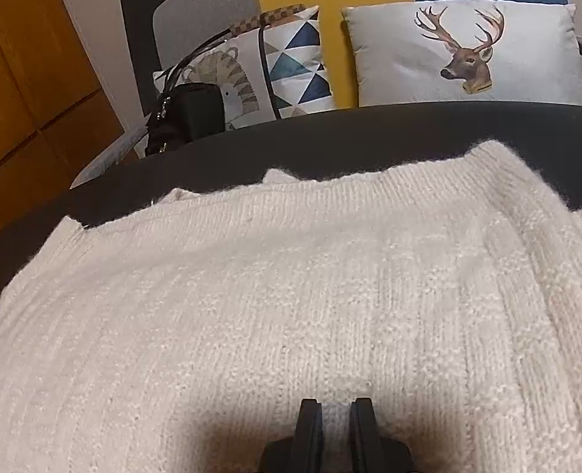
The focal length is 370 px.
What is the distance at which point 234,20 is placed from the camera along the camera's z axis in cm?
88.8

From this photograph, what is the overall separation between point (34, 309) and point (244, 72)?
0.738 m

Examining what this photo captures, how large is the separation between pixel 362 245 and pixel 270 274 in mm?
46

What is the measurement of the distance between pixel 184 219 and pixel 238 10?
0.863m

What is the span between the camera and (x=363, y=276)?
0.516 ft

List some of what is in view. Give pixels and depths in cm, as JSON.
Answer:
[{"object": "cream knit sweater", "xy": [283, 301], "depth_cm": 16.0}, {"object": "black bag", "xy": [189, 116], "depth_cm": 79.4}, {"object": "deer cushion", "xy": [465, 49], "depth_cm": 62.4}, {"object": "triangle-pattern cushion", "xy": [295, 58], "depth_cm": 77.7}]

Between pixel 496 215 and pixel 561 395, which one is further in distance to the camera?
pixel 496 215

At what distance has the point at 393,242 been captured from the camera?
17.1cm

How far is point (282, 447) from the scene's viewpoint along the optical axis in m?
0.086

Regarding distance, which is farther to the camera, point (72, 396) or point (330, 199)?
point (330, 199)

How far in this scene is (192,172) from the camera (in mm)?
402

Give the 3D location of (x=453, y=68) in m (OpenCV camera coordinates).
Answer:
(0.304, -0.350, 0.646)

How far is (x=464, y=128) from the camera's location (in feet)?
0.955

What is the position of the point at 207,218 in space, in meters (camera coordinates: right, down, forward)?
(-0.057, -0.014, 0.253)

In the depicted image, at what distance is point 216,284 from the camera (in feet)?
0.605

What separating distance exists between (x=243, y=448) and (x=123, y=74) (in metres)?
1.628

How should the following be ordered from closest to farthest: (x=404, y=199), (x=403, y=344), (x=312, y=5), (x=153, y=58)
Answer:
(x=403, y=344) < (x=404, y=199) < (x=312, y=5) < (x=153, y=58)

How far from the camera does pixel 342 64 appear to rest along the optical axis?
2.690 ft
